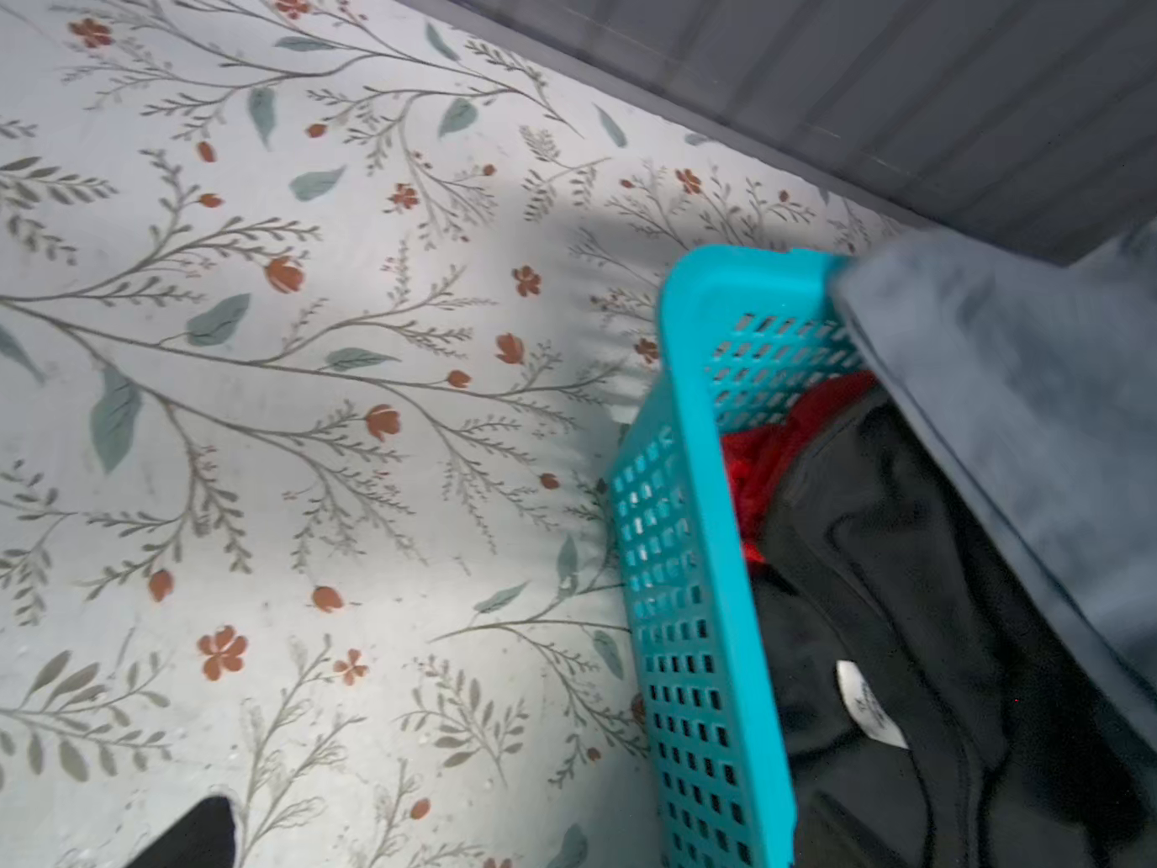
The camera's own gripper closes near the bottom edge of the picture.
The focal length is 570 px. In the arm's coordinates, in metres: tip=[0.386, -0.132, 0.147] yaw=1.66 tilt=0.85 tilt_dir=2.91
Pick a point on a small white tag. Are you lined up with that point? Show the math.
Small white tag: pixel (860, 702)
Going straight down, the gripper lands at: (386, 766)
Error right in the image ~ 0.166 m
Error up in the image ~ 0.020 m
Image right, in the arm's axes = (cos(yaw), sin(yaw)) = (cos(1.66), sin(1.66)) = (-0.089, 0.996)
Image up, in the arm's axes = (-sin(yaw), cos(yaw)) = (-0.996, -0.089)
Move = error right * image right + error up * image up = 0.166 * (-0.089, 0.996) + 0.020 * (-0.996, -0.089) = (-0.035, 0.164) m
New position = tip + move = (0.386, -0.132) + (-0.035, 0.164) = (0.351, 0.032) m
Distance to move = sqrt((-0.035)**2 + 0.164**2) = 0.168 m
Lined up (within 0.02 m)? 0.168 >= 0.02, so no
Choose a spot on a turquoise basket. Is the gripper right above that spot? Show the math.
Turquoise basket: pixel (754, 338)
Going straight down, the gripper lands at: (386, 766)
Error right in the image ~ 0.119 m
Error up in the image ~ 0.146 m
Image right, in the arm's axes = (cos(yaw), sin(yaw)) = (cos(1.66), sin(1.66)) = (-0.089, 0.996)
Image up, in the arm's axes = (-sin(yaw), cos(yaw)) = (-0.996, -0.089)
Move = error right * image right + error up * image up = 0.119 * (-0.089, 0.996) + 0.146 * (-0.996, -0.089) = (-0.156, 0.106) m
New position = tip + move = (0.386, -0.132) + (-0.156, 0.106) = (0.230, -0.026) m
Distance to move = sqrt((-0.156)**2 + 0.106**2) = 0.189 m
Lined up (within 0.02 m)? 0.189 >= 0.02, so no
